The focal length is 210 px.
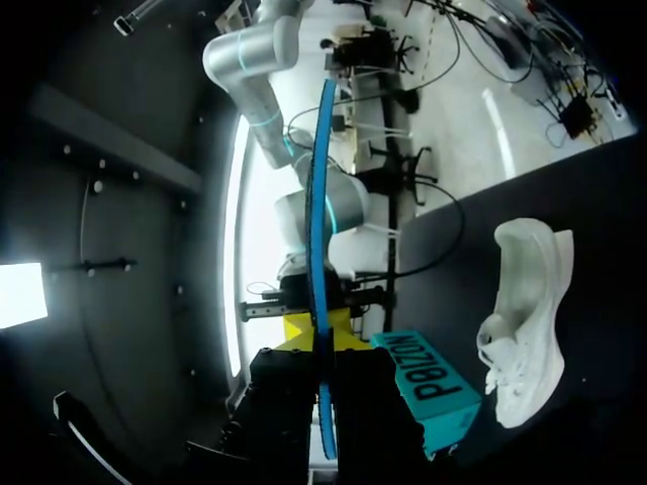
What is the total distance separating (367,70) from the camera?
8.541ft

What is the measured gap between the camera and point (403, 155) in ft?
8.745

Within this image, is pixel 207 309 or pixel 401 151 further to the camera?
pixel 207 309

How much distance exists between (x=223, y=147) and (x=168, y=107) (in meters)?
1.224

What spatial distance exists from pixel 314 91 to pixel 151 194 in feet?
10.505

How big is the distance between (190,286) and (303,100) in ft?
12.174

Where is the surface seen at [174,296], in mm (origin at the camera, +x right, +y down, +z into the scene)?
(-2212, 714, 2527)

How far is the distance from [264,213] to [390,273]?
2.147 m

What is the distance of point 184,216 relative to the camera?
2.794 m

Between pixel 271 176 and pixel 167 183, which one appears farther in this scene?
pixel 271 176

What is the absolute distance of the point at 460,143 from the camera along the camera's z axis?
136.4 centimetres

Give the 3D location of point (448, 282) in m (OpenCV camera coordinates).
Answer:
(0.313, 0.087, 0.470)

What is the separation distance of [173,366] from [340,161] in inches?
160.87

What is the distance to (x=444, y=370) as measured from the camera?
14.84 inches

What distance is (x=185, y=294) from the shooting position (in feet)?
9.101

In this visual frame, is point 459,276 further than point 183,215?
No

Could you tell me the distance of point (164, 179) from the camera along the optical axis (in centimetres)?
187.9

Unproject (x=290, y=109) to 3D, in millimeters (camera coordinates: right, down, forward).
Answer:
(-594, -2436, 3153)

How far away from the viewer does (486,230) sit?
0.328m

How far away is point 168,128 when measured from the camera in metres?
2.031

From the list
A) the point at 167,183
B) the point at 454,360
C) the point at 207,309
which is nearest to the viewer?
the point at 454,360

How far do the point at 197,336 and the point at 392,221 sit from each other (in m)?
3.688

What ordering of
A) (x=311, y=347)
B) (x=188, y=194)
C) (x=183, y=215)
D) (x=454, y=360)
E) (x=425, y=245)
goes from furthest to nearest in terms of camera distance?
(x=183, y=215), (x=188, y=194), (x=425, y=245), (x=454, y=360), (x=311, y=347)
